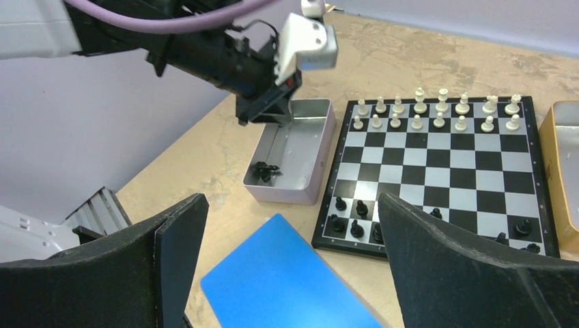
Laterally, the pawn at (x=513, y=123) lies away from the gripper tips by 310 mm to the right.
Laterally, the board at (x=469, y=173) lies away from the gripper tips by 239 mm to the right.
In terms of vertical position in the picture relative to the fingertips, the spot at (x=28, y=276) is further down.
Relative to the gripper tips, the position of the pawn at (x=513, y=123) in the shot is higher.
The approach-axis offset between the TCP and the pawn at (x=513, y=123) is 227 mm.
